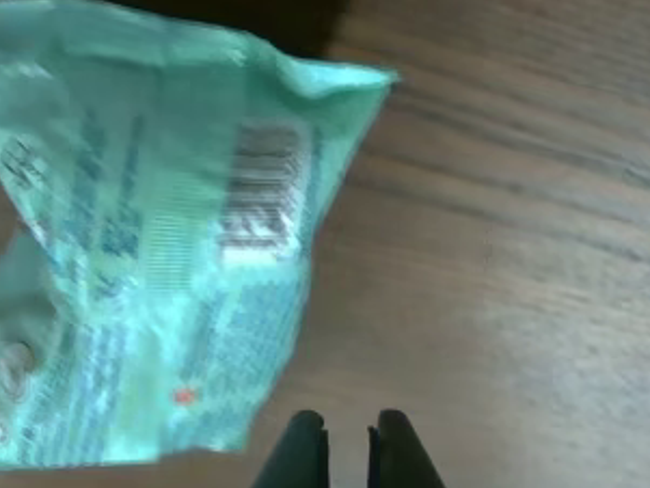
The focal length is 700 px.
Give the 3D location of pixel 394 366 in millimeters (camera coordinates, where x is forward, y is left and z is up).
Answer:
(192, -19, -33)

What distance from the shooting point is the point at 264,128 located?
121 mm

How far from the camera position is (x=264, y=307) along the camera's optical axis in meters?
0.140

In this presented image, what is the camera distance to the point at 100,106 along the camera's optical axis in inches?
4.52

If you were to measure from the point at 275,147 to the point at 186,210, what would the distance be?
0.019 m

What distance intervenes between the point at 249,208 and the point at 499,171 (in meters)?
0.061

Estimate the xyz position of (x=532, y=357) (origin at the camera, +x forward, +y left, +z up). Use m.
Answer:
(0.187, -0.055, -0.030)

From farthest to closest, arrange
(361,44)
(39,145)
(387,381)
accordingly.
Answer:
(387,381), (361,44), (39,145)

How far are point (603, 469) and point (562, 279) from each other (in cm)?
7.6

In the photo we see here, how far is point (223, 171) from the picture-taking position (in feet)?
0.395

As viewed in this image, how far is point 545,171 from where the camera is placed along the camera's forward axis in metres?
0.154

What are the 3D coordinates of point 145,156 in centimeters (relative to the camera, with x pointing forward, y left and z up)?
(11.7, 3.0, 1.5)

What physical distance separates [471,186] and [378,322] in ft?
0.152

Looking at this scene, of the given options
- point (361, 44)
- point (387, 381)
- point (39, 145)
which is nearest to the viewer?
point (39, 145)

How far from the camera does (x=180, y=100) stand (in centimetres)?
11.7

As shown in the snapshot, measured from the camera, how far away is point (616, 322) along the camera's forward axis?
7.04 inches

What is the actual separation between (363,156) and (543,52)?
43mm

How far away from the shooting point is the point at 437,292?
0.176 metres

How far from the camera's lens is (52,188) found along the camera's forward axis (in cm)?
11.8

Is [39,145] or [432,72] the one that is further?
[432,72]

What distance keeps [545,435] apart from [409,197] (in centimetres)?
9.1

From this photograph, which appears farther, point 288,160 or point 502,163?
point 502,163
